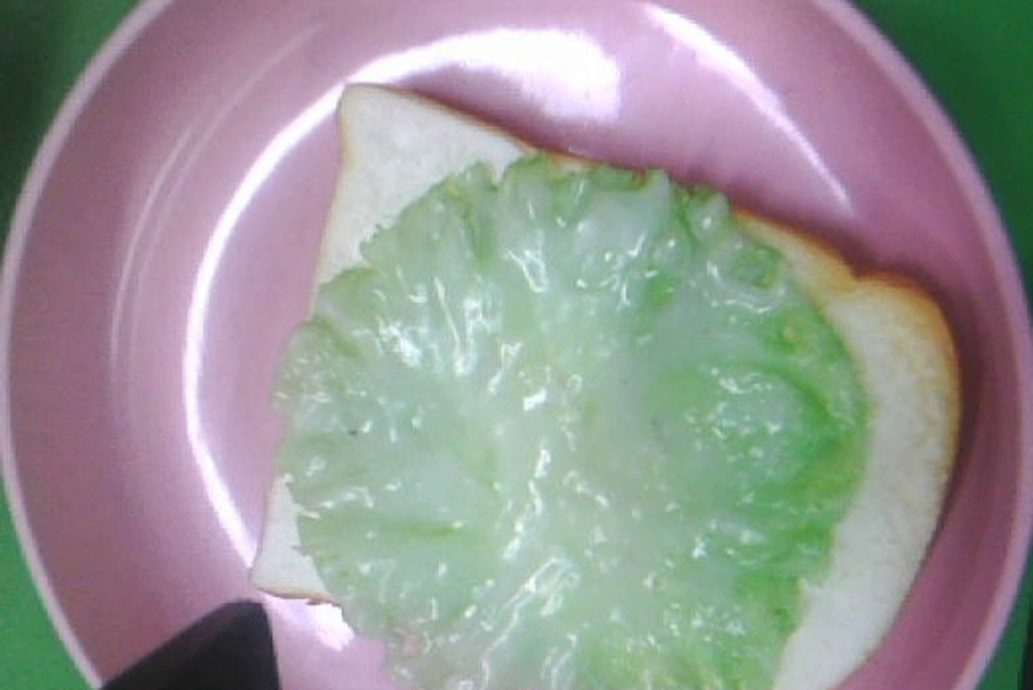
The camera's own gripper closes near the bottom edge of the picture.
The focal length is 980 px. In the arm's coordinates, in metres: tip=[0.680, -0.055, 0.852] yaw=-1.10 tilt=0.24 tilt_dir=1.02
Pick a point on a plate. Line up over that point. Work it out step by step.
Plate: pixel (160, 256)
Where the gripper would land: (670, 503)
Error right in the picture ≈ -0.111 m
Error up in the picture ≈ 0.046 m
Picture right, in the arm's axes = (cos(yaw), sin(yaw)) = (cos(-1.10), sin(-1.10)) = (0.454, -0.891)
Picture up, in the arm's axes = (-sin(yaw), cos(yaw)) = (0.891, 0.454)
Move = error right × picture right + error up × picture up = -0.111 × (0.454, -0.891) + 0.046 × (0.891, 0.454) = (-0.009, 0.120) m
New position = tip + move = (0.680, -0.055) + (-0.009, 0.120) = (0.671, 0.065) m
Distance to move = √((-0.009)² + 0.120²) = 0.120 m
Lined up before the move (within 0.02 m)? 0.120 ≥ 0.02, so no
